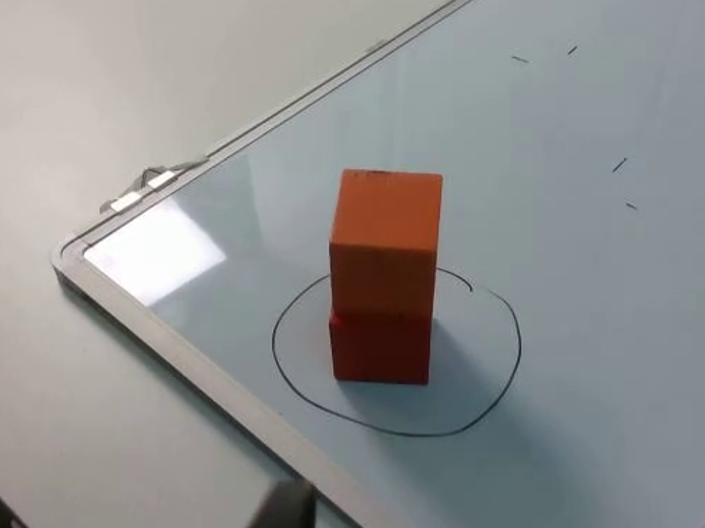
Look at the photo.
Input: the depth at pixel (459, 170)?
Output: 57.4 centimeters
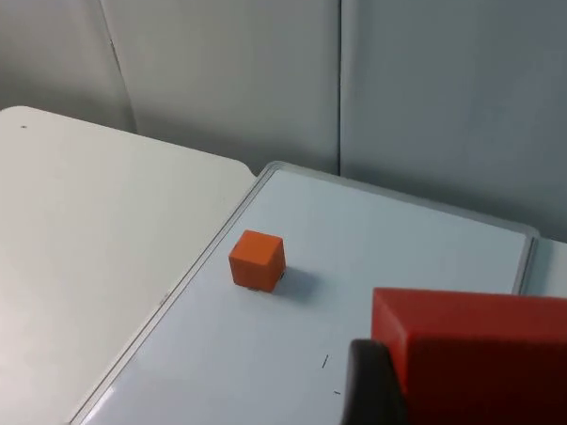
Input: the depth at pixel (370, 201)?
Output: 80.9 centimeters
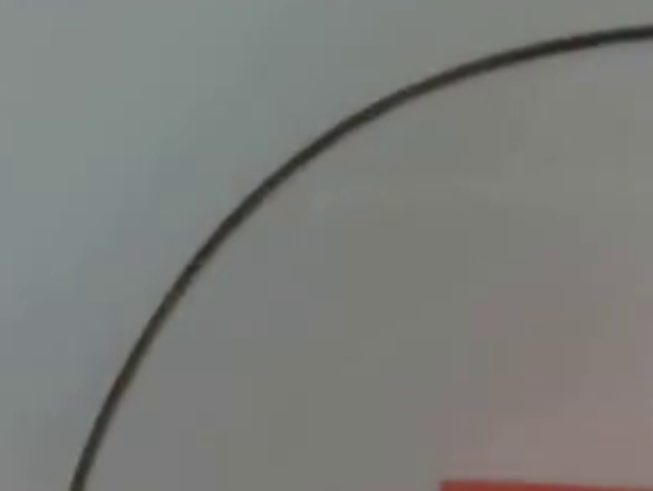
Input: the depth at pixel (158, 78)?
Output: 14.9 centimeters
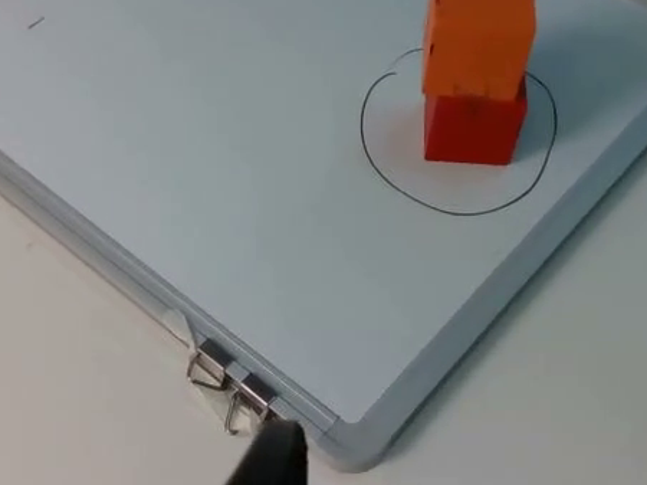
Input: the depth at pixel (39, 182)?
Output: 50.7 centimeters
